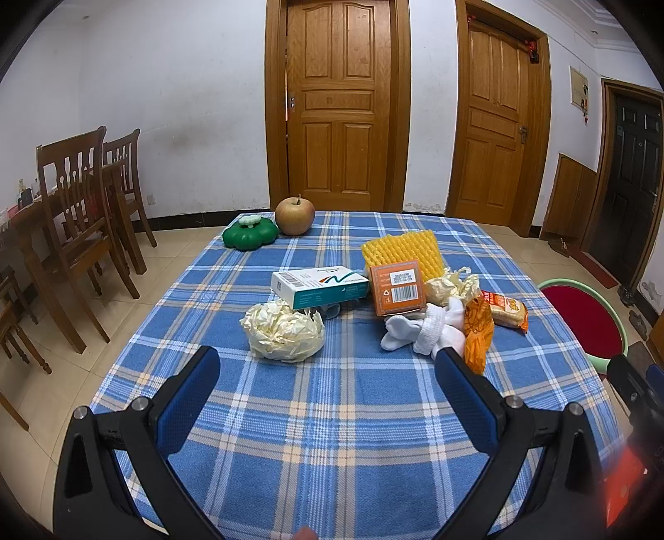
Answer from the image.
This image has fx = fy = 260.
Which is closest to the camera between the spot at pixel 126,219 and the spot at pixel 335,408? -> Between the spot at pixel 126,219 and the spot at pixel 335,408, the lens is nearest to the spot at pixel 335,408.
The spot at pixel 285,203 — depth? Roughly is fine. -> From the viewpoint of this photo, the spot at pixel 285,203 is 42 centimeters away.
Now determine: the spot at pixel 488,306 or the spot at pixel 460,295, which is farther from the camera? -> Depth comparison of the spot at pixel 488,306 and the spot at pixel 460,295: the farther is the spot at pixel 460,295.
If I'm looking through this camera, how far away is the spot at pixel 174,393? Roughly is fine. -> In camera coordinates, the spot at pixel 174,393 has a depth of 7 centimeters.
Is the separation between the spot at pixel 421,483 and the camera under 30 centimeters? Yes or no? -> Yes.
